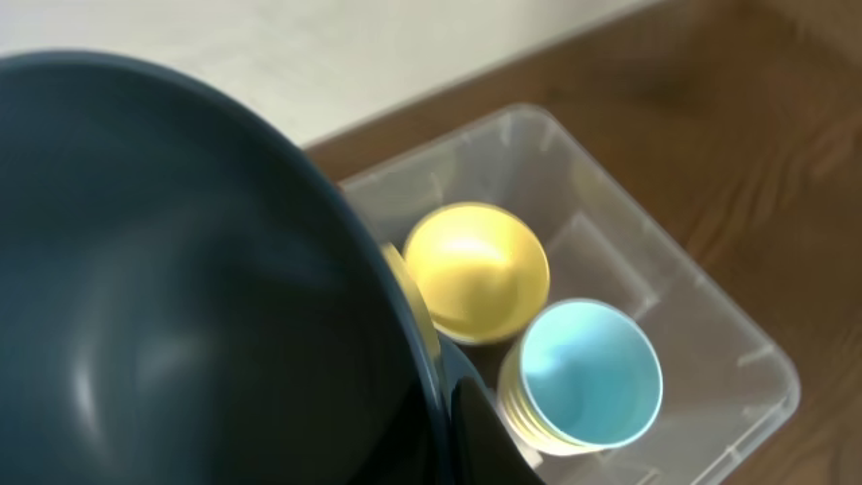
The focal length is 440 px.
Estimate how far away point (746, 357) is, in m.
0.280
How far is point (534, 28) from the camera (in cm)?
56.1
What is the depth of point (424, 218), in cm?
37.6
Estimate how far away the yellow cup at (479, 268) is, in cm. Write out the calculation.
Physical size ≈ 11.7 cm
Edges: (448, 206), (513, 335)
Size in the image = √((513 - 448)² + (335 - 206)²) = 144 px
Distance from the camera = focal length · physical size / size in the image = 440 · 11.7 / 144 = 35.8 cm
